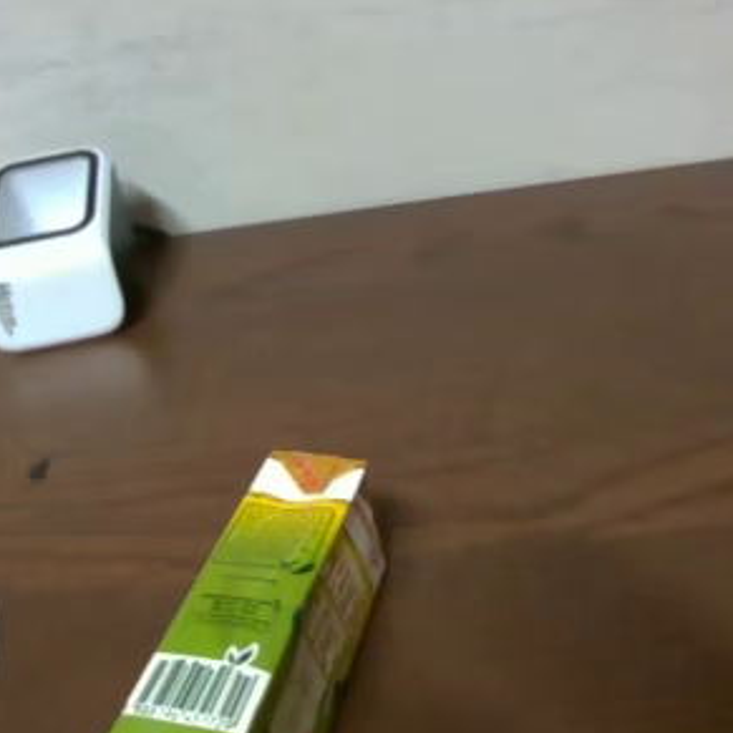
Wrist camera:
Distance of the barcode from the lens? 21.8 centimeters.
I'm curious how wide the barcode is. 1.8 centimeters.
